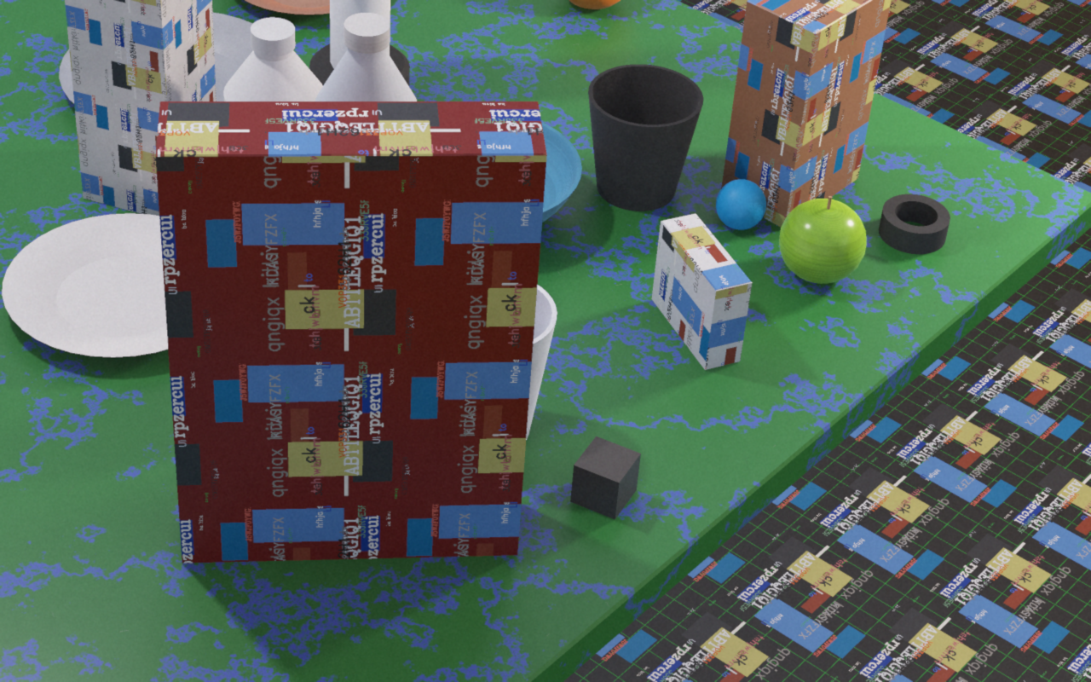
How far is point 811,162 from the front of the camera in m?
1.58

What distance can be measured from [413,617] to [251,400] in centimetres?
16.7

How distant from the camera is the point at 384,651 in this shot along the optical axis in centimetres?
124.5

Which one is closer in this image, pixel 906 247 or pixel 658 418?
pixel 658 418

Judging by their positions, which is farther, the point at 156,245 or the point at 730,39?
the point at 730,39

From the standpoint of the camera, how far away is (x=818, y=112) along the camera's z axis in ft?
5.08

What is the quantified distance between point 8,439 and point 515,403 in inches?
13.89

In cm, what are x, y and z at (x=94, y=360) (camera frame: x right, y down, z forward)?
(-30.2, 1.3, 143.2)

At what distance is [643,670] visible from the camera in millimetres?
2113

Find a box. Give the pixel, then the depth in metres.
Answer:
(701, 291), 1.440 metres

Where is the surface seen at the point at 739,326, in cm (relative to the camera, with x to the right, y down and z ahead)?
(13.1, -1.0, 144.9)

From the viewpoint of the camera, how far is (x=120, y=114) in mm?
1511

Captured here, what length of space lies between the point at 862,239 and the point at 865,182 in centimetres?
14.0

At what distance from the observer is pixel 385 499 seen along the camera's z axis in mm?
1272

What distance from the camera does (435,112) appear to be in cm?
114.9

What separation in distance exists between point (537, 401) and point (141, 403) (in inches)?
10.24

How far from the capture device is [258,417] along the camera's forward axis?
1.22 m

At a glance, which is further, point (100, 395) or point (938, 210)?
point (938, 210)
